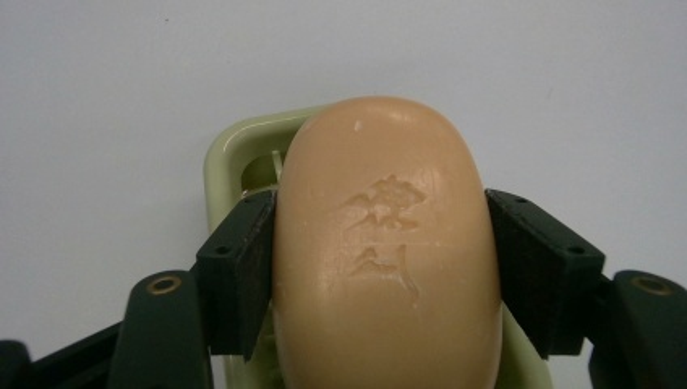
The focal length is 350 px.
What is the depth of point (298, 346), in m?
0.074
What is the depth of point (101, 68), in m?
0.181
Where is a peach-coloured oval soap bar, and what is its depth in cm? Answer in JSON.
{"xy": [388, 297], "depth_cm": 7.2}
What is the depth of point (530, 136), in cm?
17.1
